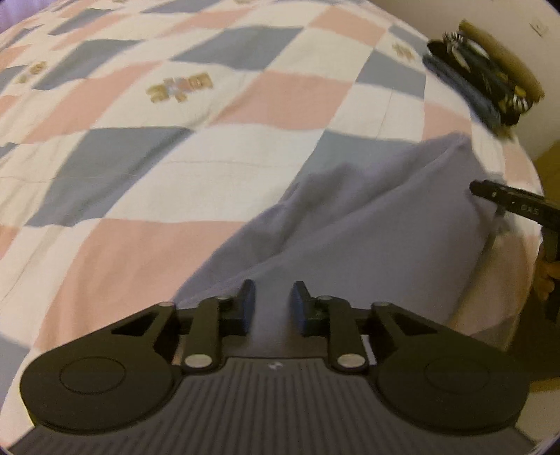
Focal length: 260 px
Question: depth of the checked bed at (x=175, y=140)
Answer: 24.0 centimetres

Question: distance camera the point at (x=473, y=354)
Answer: 5.2 centimetres

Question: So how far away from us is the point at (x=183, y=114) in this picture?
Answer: 25.5 centimetres

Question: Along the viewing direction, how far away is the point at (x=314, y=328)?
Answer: 9.5 centimetres

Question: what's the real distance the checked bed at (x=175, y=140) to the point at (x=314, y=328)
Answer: 22.3 centimetres

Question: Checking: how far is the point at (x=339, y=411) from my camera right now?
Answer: 4.5 centimetres

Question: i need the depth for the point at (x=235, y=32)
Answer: 34.3 centimetres

